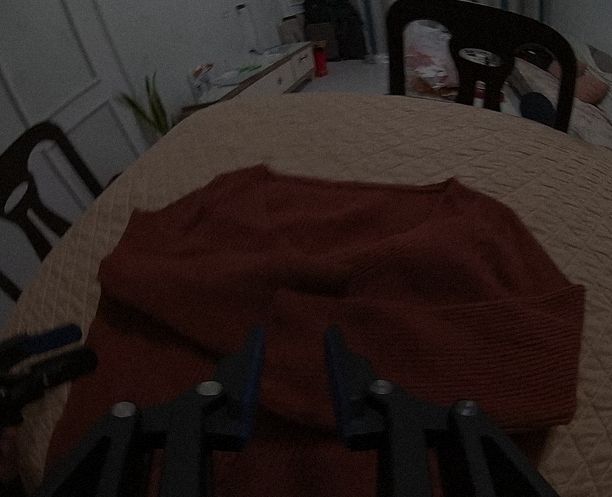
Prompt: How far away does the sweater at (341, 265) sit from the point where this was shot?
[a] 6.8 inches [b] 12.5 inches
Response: [a]

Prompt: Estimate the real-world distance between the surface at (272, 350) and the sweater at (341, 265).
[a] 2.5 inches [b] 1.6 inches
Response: [a]

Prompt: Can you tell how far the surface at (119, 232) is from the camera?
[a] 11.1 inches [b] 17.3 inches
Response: [a]

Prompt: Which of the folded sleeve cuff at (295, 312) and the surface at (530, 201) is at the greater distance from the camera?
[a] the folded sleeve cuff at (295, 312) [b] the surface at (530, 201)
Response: [b]

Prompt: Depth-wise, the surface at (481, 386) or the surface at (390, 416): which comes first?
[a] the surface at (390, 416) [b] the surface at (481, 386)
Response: [a]

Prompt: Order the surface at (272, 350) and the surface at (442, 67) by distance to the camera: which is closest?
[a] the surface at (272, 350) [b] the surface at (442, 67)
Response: [a]

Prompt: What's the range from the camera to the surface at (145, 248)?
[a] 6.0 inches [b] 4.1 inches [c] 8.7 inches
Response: [c]

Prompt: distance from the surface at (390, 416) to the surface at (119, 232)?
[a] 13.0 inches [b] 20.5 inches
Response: [a]

